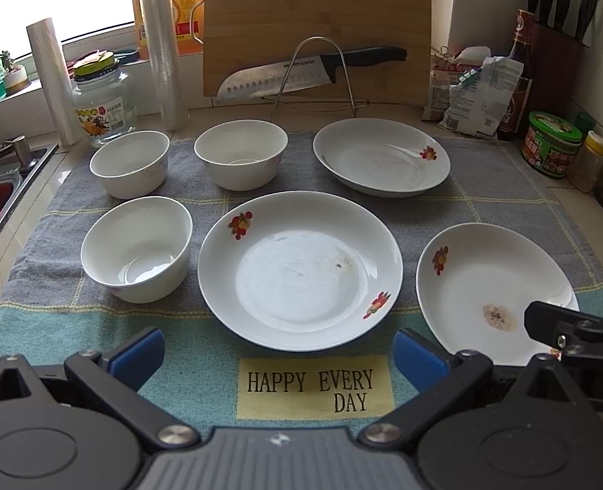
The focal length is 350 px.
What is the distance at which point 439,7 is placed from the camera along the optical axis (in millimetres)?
527

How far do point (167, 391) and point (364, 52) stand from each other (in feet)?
1.598

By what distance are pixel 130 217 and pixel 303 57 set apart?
1.109ft

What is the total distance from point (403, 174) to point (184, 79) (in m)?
0.410

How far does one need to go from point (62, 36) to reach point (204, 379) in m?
0.802

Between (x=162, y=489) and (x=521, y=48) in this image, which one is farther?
(x=521, y=48)

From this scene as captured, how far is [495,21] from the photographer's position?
0.488 m

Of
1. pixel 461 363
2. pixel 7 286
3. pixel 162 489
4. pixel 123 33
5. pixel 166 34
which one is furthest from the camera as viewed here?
pixel 123 33

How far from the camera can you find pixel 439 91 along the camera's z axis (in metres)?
0.536

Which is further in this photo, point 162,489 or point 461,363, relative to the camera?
point 461,363

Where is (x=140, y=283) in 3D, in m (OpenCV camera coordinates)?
(-0.125, 0.030, 0.254)

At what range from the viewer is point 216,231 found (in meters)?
0.326

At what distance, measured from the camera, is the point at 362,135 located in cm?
48.8

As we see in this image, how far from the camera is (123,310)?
0.962 ft

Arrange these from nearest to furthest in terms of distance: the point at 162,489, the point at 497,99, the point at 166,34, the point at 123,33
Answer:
the point at 162,489, the point at 166,34, the point at 497,99, the point at 123,33

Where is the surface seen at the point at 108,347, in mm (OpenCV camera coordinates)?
(-167, 90, 264)

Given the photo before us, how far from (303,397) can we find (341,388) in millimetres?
30

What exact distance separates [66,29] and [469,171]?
0.863m

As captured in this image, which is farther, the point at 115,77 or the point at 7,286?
the point at 115,77

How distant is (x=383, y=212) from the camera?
1.298ft

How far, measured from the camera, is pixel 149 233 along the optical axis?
329 mm

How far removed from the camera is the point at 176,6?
45.7 centimetres

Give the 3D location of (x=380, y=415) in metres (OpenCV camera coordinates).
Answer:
(0.061, 0.128, 0.239)
